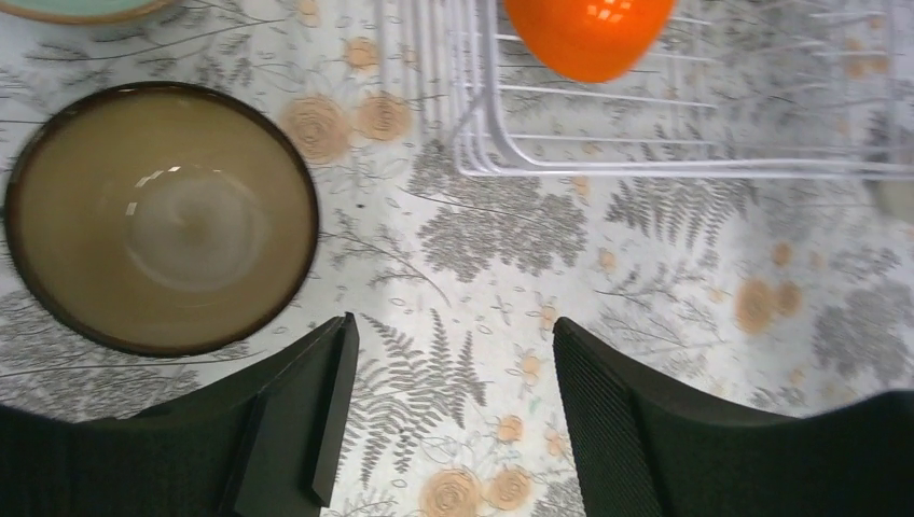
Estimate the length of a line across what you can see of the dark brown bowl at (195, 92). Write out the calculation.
Real size ≈ 11.1 cm
Edge pixels: (161, 82), (161, 355)
Size in pixels = 355 - 82 = 273 px
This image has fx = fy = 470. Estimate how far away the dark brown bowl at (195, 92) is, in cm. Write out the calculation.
Distance = focal length * real size / size in pixels = 470 * 11.1 / 273 = 19.1 cm
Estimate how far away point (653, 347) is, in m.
0.345
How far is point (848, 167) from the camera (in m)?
0.428
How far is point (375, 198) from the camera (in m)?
0.275
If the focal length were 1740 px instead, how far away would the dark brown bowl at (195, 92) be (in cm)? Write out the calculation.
Distance = focal length * real size / size in pixels = 1740 * 11.1 / 273 = 70.7 cm
